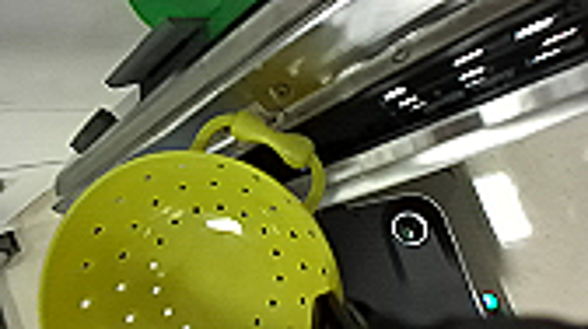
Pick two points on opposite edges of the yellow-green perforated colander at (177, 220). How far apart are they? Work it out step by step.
Actual span ~ 14.1 cm
Endpoints: (64, 220), (313, 220)
Apparent span = 313 - 64 = 249 px
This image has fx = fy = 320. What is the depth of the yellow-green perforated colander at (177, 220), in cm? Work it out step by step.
Depth = focal length * actual span / apparent span = 320 * 14.1 / 249 = 18.1 cm
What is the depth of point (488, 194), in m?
0.691
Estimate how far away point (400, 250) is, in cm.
51.0
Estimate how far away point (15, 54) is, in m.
0.577
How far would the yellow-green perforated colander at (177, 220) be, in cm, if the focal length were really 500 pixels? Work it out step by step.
Depth = focal length * actual span / apparent span = 500 * 14.1 / 249 = 28.3 cm
